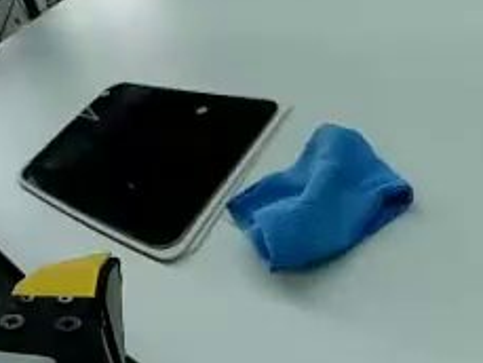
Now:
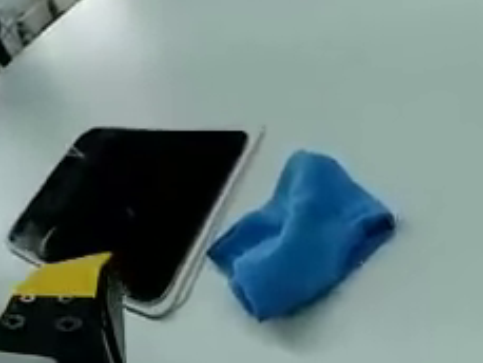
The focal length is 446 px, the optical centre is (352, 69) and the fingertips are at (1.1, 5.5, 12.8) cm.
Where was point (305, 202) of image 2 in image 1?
[330, 167]
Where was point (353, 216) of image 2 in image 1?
[373, 185]
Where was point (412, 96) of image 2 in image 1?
[438, 89]
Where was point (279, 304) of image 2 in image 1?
[296, 257]
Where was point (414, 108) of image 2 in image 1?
[439, 100]
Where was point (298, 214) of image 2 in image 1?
[322, 177]
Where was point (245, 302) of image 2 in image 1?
[263, 250]
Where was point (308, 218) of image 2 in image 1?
[332, 182]
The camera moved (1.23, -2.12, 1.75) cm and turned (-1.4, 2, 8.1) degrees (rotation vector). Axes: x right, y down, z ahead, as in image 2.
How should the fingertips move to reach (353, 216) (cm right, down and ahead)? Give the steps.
Match in image 1: (373, 185)
Lens distortion: small
Without the rotation = (373, 185) rotated by (1.4, -2, -8.1) degrees = (373, 170)
Disparity in y = 170 - 216 = -46 px
Pixels from centre = 170 - 69 = 101 px
Depth = (focal length * move down - pixels from centre * move ahead) / disparity = (446 * (-2.12) - 101 * 1.75) / (-46) = (-945.52 - 176.75) / (-46) = -1122.27 / (-46) = 24.4 cm
Right of the camera: about 0.1 cm
Down from the camera: about 8.3 cm
Offset = (right, down, depth) - fingertips = (0.1, 8.3, 24.4) - (1.1, 5.5, 12.8) = (-1.0, 2.8, 11.6) cm
Is that point where the fingertips would close? no
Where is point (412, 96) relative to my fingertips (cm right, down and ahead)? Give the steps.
Match in image 1: (438, 89)
Lens distortion: small
Without the rotation = (438, 89) rotated by (1.4, -2, -8.1) degrees = (423, 67)
Disparity in y = 67 - 96 = -29 px
Pixels from centre = 67 - 69 = -2 px
Depth = (focal length * move down - pixels from centre * move ahead) / disparity = (446 * (-2.12) - (-2) * 1.75) / (-29) = (-945.52 - (-3.5)) / (-29) = -942.02 / (-29) = 32.5 cm
Right of the camera = (x - centre x) * depth / focal length = (412 - 352) * 32.5 / 446 = 4.4 cm
Down from the camera = (y - centre y) * depth / focal length = (96 - 69) * 32.5 / 446 = 2.0 cm
Offset = (right, down, depth) - fingertips = (4.4, 2.0, 32.5) - (1.1, 5.5, 12.8) = (3.3, -3.5, 19.7) cm
Is that point where the fingertips would close? no
